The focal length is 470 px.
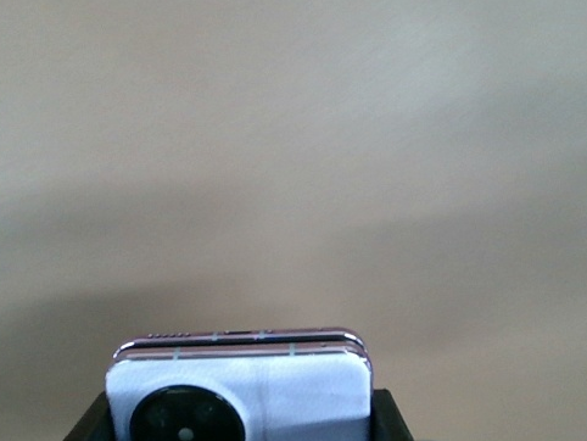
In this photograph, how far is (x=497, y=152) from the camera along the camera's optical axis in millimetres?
318

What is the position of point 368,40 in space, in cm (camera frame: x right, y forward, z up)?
(4.6, 29.6, 11.2)

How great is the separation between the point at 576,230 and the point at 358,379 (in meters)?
0.272

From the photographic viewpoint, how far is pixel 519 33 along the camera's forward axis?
0.307 metres

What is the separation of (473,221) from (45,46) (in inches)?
11.50

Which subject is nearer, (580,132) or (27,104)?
(27,104)

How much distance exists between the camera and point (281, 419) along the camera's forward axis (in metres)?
0.135

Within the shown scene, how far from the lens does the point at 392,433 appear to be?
122mm

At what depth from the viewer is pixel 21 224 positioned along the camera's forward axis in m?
0.289

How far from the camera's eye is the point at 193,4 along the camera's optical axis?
28.1 centimetres

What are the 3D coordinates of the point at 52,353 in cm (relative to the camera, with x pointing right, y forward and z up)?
(-16.0, 30.4, -8.9)

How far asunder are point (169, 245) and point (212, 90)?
0.101 m

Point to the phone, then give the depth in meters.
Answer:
(241, 431), 0.133 meters

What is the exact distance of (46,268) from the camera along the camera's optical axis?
0.295m

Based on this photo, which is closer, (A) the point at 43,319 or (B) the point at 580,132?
(A) the point at 43,319

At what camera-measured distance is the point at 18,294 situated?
0.295 m

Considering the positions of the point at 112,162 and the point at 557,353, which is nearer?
the point at 112,162

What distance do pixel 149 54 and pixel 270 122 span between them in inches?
3.29
